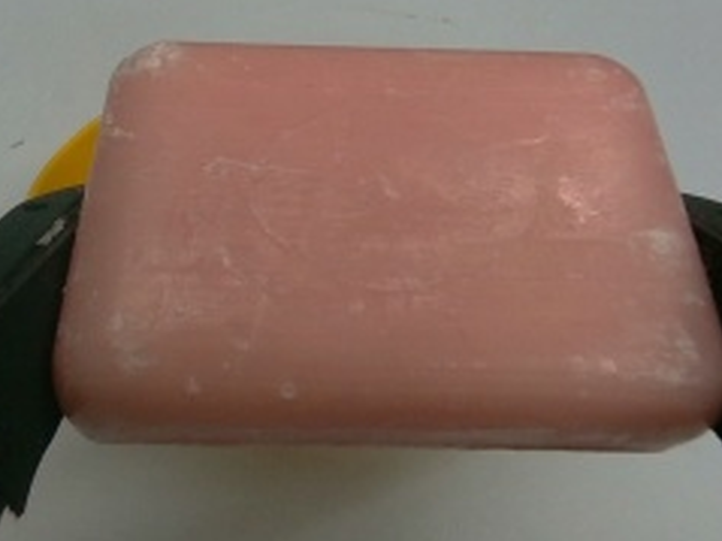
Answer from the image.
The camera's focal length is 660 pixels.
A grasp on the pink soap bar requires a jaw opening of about 4.9 centimeters.
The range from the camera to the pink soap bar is 7.4 centimeters.
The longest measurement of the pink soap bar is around 7.3 centimeters.
